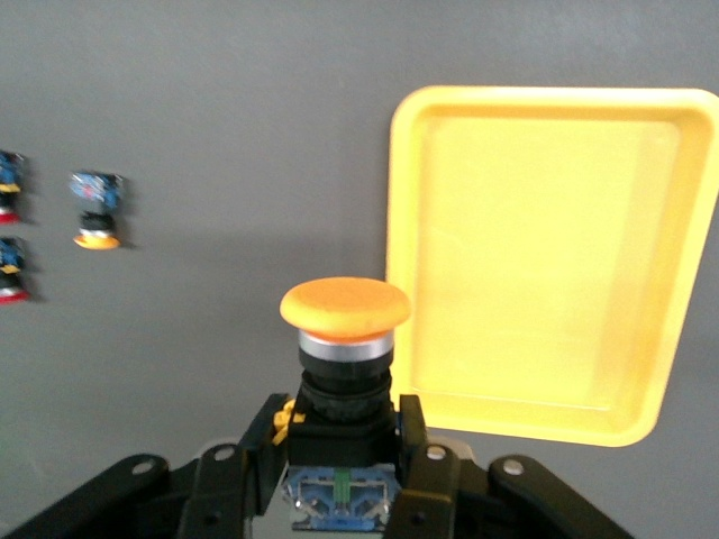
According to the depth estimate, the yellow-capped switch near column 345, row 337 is 4.8 inches from the camera.
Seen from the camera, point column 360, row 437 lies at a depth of 5.0 inches.
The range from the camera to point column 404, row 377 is 18.4 inches.
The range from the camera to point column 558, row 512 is 3.6 inches.
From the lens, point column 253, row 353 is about 19.9 inches away.
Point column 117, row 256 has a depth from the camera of 19.5 inches.
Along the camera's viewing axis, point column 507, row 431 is 17.7 inches out.
